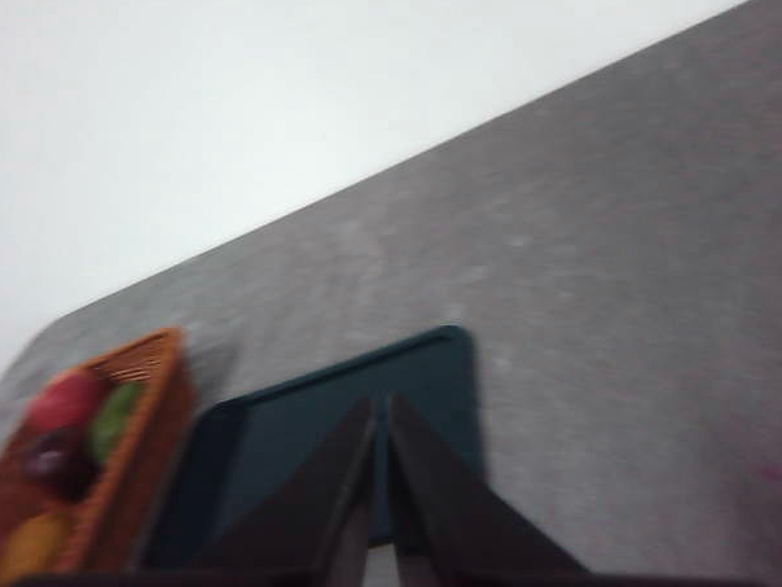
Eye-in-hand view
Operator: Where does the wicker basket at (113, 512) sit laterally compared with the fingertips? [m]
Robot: 0.194 m to the left, roughly.
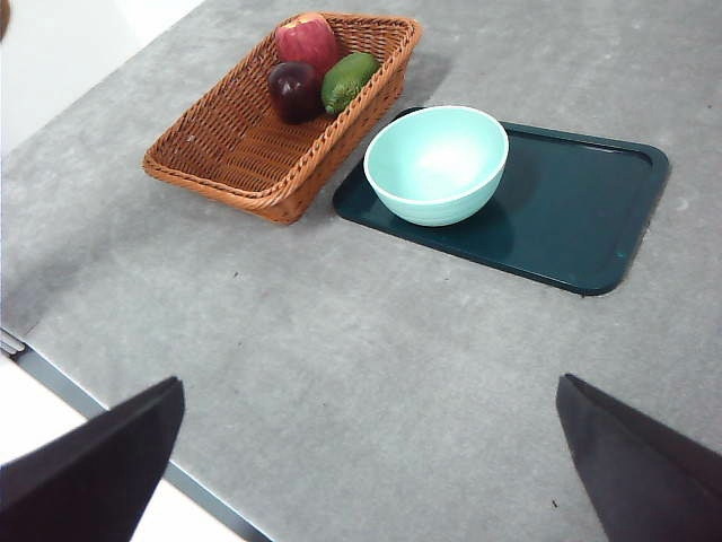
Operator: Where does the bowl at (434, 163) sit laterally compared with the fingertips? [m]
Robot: 0.060 m to the right, roughly.
